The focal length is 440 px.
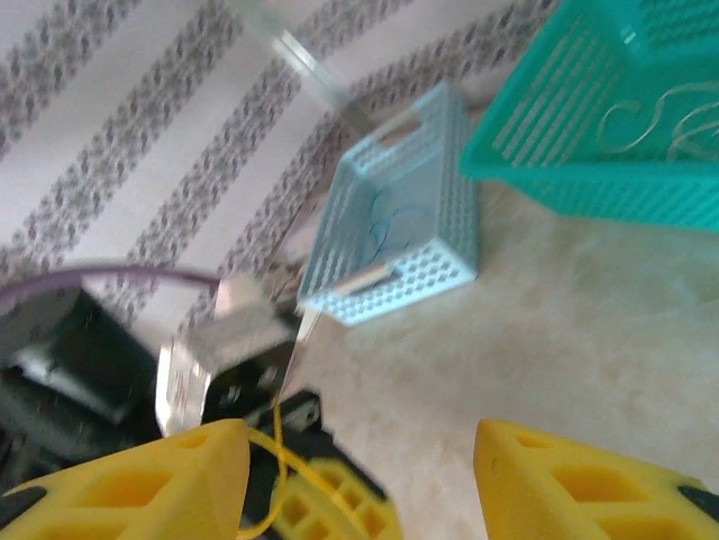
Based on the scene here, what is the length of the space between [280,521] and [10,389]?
0.427 feet

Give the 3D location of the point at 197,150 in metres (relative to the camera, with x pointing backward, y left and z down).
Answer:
(-0.740, 0.273, -0.209)

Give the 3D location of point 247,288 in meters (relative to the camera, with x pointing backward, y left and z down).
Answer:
(-0.193, 0.049, 0.006)

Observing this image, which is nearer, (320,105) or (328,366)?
(328,366)

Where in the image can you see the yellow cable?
(280,455)

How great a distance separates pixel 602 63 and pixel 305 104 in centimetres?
53.5

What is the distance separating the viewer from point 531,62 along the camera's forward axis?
1.358 ft

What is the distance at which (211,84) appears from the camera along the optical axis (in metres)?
0.739

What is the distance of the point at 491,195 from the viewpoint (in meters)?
0.517

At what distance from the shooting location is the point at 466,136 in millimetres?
563

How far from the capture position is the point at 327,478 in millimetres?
185

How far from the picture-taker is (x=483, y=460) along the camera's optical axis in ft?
0.289

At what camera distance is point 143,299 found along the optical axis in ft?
2.363

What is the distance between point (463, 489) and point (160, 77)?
718mm

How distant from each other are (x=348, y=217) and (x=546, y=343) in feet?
1.204

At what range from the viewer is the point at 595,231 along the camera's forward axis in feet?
1.262

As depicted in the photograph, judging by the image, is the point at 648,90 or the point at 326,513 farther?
the point at 648,90
